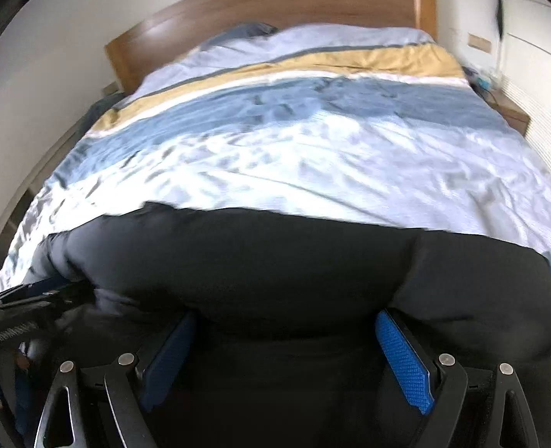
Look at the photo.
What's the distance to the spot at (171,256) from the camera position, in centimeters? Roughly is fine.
roughly 12 cm

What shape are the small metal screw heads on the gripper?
The screw heads are round.

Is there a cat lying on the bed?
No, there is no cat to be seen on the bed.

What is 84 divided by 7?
84 divided by 7 is 12.

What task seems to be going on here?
Someone or something seems to be handling or folding clothing on a bed.

